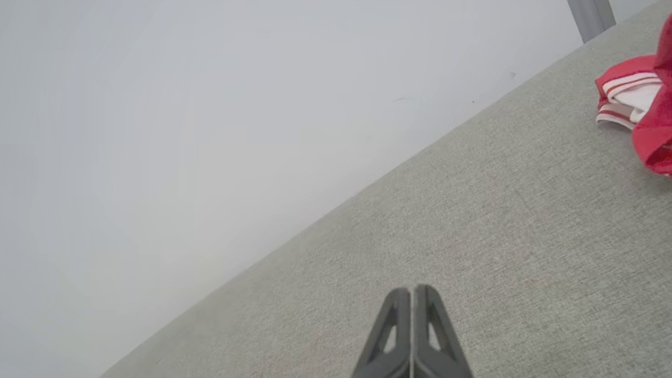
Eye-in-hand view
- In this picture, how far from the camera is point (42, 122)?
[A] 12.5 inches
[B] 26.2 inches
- [B] 26.2 inches
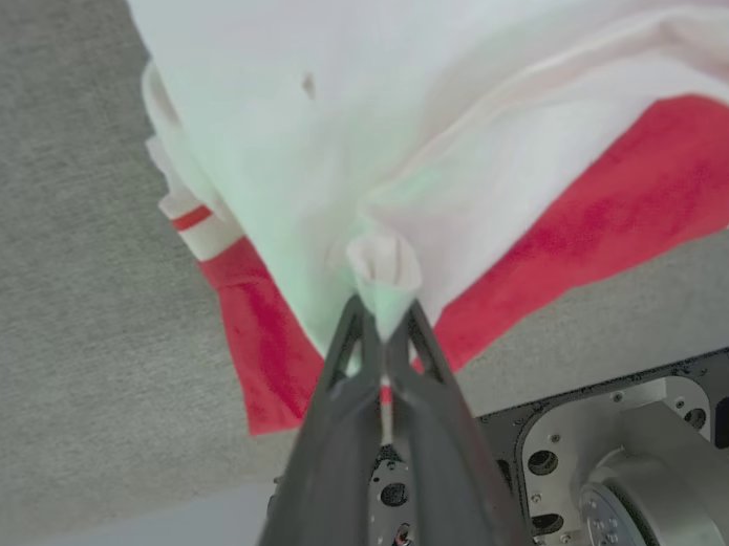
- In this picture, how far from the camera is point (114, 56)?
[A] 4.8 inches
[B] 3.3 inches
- [A] 4.8 inches
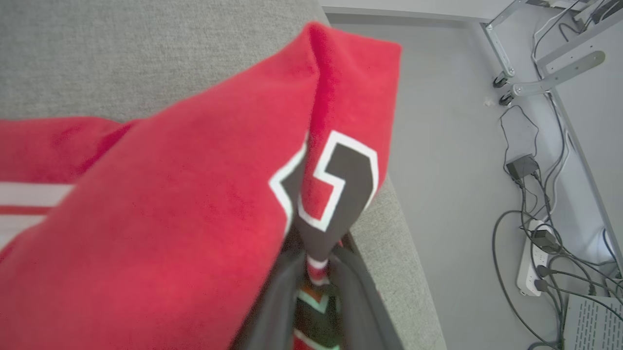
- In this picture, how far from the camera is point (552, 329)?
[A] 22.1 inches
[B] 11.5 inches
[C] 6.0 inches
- [A] 22.1 inches
